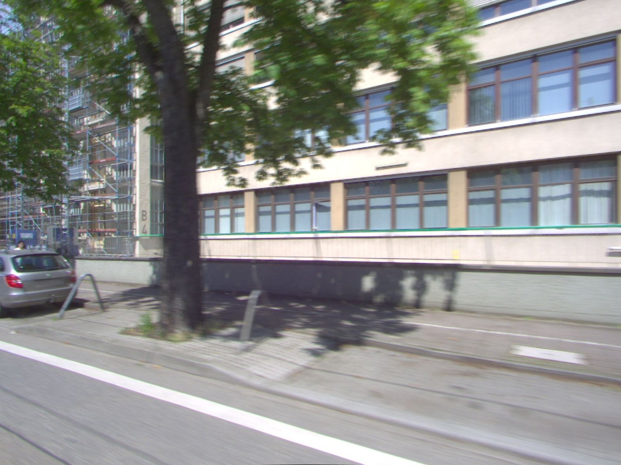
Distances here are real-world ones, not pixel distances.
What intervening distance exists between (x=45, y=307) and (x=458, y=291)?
10102 mm

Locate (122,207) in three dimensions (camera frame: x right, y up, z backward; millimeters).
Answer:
(-11835, 1536, -23821)

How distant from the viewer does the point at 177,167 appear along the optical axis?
20.4 feet

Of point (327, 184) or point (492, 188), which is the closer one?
point (492, 188)

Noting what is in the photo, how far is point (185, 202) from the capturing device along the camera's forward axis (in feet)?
20.3

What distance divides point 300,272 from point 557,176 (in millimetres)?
11675

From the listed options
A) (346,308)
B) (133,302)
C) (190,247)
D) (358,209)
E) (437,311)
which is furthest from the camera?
(358,209)

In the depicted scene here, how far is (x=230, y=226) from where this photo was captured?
23940mm

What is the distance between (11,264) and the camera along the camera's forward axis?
8.67 metres

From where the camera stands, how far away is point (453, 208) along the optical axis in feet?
54.6

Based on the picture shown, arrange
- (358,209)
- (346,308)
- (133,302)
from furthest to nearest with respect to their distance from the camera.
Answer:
1. (358,209)
2. (133,302)
3. (346,308)

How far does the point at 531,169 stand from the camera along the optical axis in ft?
51.0

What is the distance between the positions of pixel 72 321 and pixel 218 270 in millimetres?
4461

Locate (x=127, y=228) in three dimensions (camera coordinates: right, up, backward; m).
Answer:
(-11.34, 0.21, -23.52)

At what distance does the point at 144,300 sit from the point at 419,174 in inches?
504

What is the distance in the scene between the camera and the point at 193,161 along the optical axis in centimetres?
634

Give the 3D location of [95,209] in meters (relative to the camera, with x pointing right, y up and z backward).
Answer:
(-14.59, 1.50, -25.70)

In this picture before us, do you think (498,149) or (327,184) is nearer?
(498,149)

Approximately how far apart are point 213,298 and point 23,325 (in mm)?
4083

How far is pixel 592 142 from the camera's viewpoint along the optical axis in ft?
46.3

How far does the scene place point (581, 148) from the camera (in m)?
14.3

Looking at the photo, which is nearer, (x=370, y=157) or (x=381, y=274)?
(x=381, y=274)

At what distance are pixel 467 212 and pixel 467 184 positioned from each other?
1157mm
